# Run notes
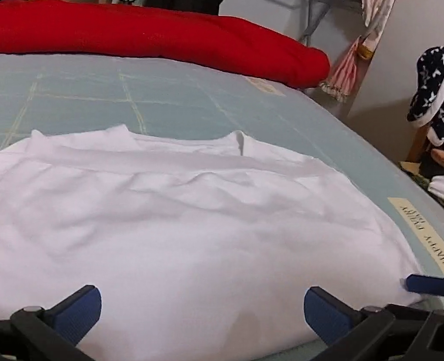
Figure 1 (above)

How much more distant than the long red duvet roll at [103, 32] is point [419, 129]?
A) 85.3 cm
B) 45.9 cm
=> B
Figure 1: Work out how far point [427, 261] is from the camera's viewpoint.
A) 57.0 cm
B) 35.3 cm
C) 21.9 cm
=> B
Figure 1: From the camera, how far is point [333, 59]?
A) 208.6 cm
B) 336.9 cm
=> A
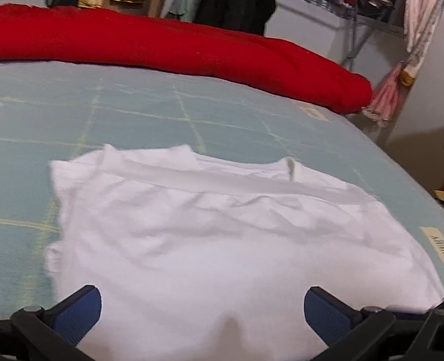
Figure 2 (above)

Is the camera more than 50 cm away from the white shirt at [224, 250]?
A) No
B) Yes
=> A
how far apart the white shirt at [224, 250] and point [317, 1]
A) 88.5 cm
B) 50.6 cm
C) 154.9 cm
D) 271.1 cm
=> D
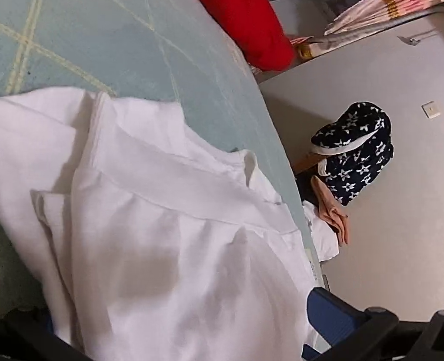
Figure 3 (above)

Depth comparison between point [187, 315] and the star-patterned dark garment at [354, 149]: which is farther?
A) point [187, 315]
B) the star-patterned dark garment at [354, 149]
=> B
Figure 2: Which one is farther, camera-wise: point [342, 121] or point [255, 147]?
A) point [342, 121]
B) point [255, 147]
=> A
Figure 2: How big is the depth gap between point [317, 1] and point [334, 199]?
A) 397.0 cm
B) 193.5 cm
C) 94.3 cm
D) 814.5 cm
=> B
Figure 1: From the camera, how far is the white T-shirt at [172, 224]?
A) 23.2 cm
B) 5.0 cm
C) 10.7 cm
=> A
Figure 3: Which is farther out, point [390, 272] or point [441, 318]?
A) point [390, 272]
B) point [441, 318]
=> A
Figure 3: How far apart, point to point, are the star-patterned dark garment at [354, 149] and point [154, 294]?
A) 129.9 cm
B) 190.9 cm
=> A
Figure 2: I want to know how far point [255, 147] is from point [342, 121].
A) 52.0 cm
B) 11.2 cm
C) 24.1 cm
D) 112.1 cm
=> A
